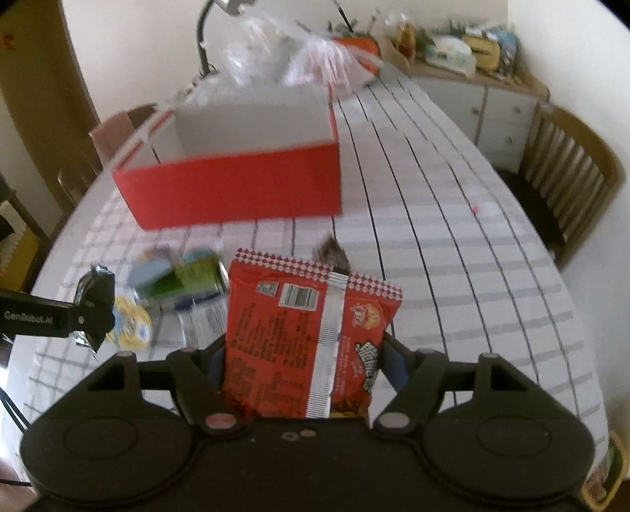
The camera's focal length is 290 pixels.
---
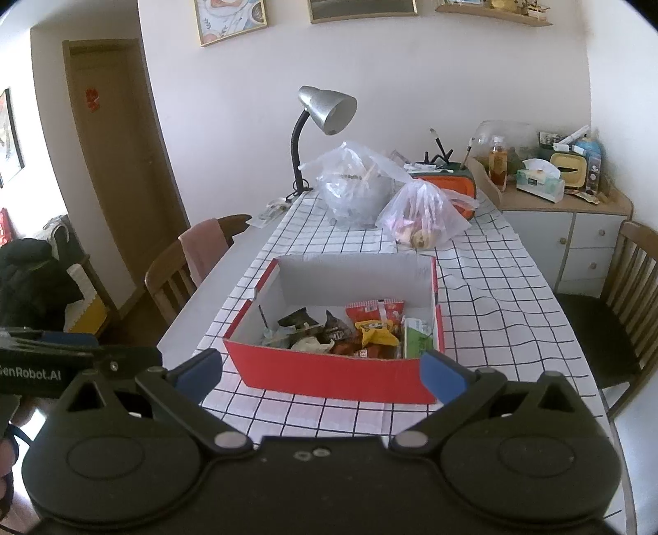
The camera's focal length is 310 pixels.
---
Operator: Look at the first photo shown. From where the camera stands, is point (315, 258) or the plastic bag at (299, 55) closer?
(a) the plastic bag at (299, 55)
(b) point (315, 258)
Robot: b
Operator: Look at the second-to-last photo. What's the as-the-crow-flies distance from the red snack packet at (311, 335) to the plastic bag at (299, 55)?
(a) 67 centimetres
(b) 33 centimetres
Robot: a
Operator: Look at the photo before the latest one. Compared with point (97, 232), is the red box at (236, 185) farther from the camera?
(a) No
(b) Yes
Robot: a
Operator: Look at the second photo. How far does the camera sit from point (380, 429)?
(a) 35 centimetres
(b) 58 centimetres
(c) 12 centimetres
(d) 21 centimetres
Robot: a
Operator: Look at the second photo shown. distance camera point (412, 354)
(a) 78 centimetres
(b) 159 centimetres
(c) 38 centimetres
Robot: c
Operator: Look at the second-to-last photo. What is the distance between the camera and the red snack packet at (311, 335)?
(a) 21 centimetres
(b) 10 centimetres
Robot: b
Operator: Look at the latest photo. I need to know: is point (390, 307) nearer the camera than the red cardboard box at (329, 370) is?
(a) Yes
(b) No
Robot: b
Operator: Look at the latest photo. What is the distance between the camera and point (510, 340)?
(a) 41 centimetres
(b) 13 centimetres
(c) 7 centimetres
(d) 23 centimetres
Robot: a
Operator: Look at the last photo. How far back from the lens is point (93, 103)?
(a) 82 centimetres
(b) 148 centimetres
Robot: b
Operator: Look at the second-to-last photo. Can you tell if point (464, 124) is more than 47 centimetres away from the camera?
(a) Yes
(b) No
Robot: a
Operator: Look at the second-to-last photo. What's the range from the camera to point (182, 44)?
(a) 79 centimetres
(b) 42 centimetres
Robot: a
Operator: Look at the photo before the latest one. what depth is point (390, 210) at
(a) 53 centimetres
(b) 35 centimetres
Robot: b
